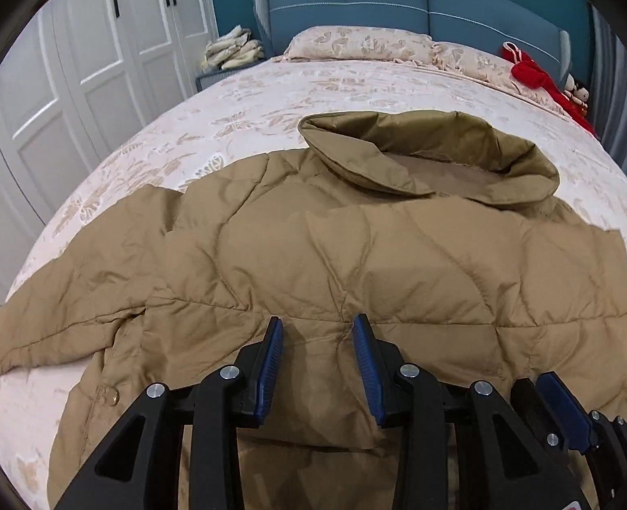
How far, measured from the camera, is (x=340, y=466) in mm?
81

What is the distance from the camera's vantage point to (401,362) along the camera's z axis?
80 millimetres

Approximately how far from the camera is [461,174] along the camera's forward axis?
0.697ft

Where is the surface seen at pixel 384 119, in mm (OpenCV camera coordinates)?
(67, -128, 207)

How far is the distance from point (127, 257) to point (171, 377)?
0.380 ft

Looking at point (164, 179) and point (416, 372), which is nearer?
point (416, 372)

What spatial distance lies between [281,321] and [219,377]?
0.171ft

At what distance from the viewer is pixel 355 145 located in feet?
0.63

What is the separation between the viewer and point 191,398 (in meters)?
0.07

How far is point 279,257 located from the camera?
5.45 inches

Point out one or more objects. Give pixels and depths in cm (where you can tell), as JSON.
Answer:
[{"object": "pillows", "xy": [356, 44]}, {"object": "bed", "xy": [243, 98], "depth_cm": 49.7}, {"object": "tan quilted puffer jacket", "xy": [356, 265], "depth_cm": 12.7}]

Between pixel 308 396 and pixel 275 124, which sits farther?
pixel 275 124

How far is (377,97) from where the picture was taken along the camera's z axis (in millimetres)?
428

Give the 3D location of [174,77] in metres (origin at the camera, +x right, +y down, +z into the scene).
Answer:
(-0.835, -1.067, 1.059)

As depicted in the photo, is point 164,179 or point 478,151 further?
point 164,179

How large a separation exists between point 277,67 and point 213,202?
916 mm

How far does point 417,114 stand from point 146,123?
140.2 cm

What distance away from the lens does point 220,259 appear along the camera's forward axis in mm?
152
